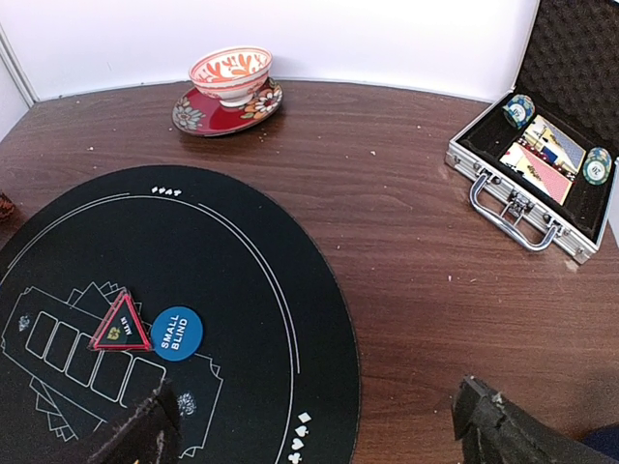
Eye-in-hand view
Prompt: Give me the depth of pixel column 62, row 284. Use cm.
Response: 27.8 cm or so.

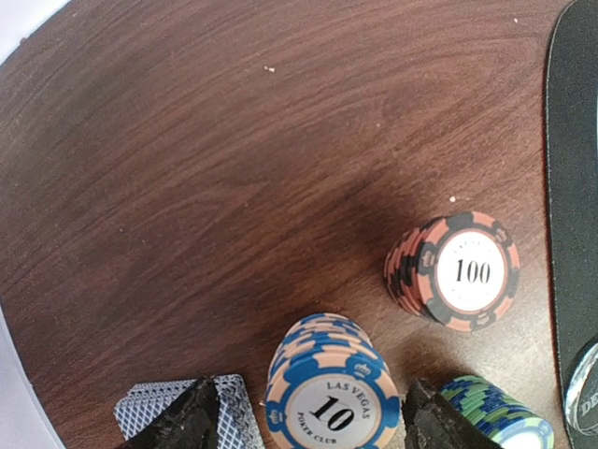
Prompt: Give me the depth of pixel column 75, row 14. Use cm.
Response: 15.9 cm or so.

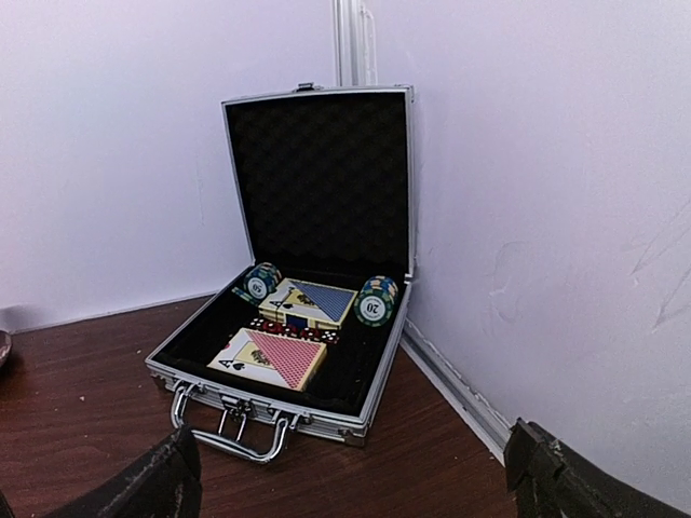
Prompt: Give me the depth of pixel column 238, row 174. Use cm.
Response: 39.8 cm or so.

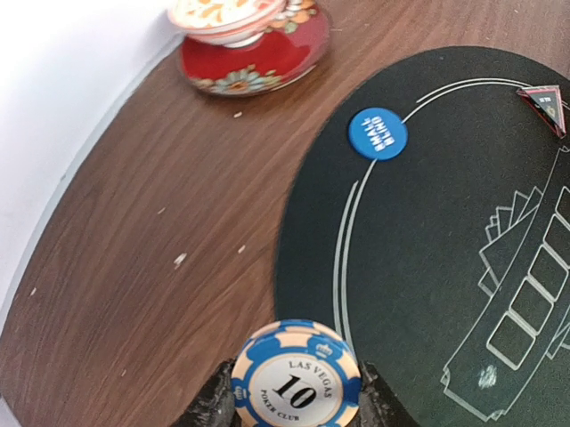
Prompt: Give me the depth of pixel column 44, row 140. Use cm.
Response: 23.9 cm or so.

